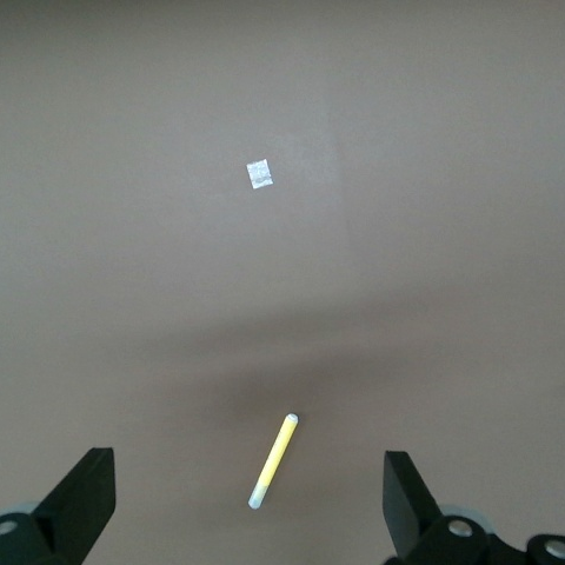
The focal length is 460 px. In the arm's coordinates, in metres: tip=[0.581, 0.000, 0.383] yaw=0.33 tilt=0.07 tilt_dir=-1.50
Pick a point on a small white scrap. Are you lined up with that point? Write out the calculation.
Small white scrap: at (258, 170)
Going straight down, the gripper lands at: (276, 290)
Error right in the image: about -0.018 m
Error up in the image: about 0.142 m
Image right, in the arm's axes = (cos(yaw), sin(yaw)) = (cos(0.33), sin(0.33)) = (0.946, 0.324)
Image up, in the arm's axes = (-sin(yaw), cos(yaw)) = (-0.324, 0.946)
Move = error right * image right + error up * image up = -0.018 * (0.946, 0.324) + 0.142 * (-0.324, 0.946) = (-0.063, 0.128) m
Goal = tip + move = (0.581, 0.000) + (-0.063, 0.128) = (0.518, 0.128) m
Length of the move = sqrt((-0.063)^2 + 0.128^2) = 0.143 m
Lined up (within 0.02 m)? 0.143 >= 0.02, so no
